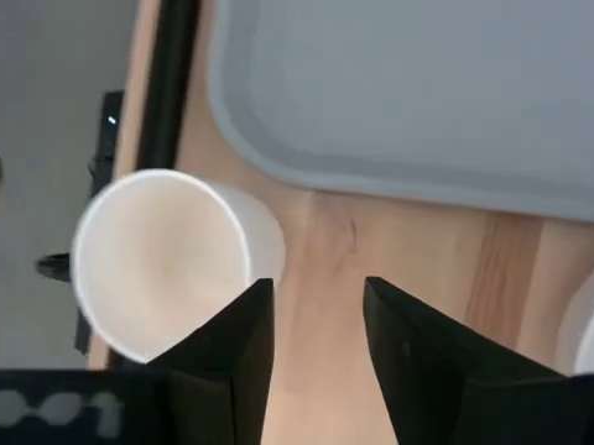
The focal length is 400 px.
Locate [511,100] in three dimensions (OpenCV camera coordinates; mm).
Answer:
(115, -66, 217)

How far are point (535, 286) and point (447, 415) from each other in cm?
19.1

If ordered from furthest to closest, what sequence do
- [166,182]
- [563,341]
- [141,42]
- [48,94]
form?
[48,94]
[141,42]
[563,341]
[166,182]

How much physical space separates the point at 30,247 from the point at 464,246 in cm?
138.2

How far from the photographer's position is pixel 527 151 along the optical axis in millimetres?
217

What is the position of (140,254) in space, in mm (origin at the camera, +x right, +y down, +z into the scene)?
(-76, 15, 191)

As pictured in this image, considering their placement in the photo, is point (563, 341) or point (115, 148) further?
point (115, 148)

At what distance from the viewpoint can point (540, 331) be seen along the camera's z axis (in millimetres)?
222

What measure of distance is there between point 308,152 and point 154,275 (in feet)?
0.36

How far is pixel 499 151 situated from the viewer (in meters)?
0.22

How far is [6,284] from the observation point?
1.26 m

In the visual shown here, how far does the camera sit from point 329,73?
23.5 cm

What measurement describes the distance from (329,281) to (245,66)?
138 mm

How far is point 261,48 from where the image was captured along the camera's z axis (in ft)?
0.79

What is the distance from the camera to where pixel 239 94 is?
233 millimetres

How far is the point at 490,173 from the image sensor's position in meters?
0.22

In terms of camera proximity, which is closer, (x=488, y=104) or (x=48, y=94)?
(x=488, y=104)
